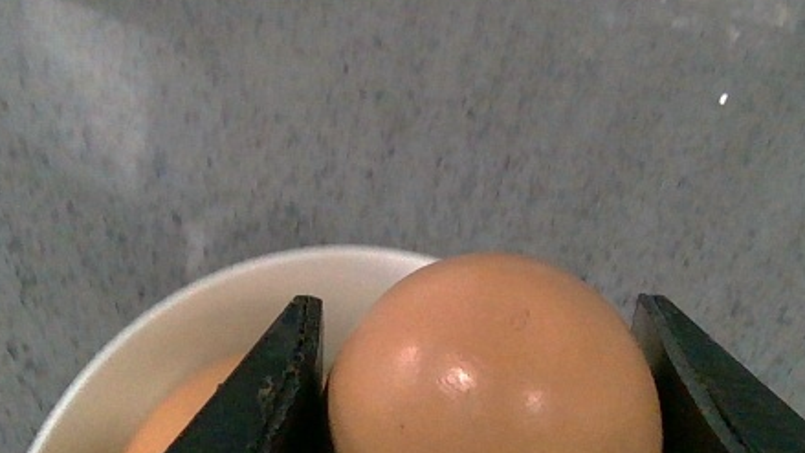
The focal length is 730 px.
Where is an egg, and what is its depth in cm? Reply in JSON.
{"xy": [497, 419], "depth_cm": 7.5}
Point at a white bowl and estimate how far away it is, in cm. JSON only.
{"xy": [220, 314], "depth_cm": 14.6}
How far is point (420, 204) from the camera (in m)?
0.241
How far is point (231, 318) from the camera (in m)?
0.148
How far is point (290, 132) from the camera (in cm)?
25.3
